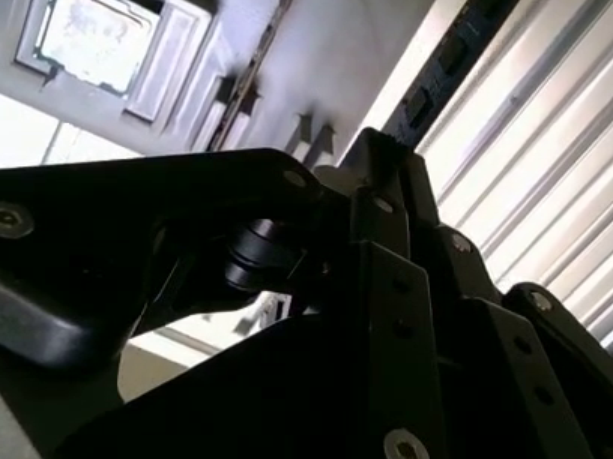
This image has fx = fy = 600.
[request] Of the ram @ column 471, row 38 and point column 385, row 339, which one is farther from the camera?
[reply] ram @ column 471, row 38
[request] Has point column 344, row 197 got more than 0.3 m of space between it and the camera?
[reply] No
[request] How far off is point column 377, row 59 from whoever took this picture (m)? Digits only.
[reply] 0.235
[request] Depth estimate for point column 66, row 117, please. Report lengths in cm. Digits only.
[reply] 25.0
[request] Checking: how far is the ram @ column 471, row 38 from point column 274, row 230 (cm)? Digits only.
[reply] 7.5
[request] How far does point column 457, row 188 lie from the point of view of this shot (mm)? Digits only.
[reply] 270
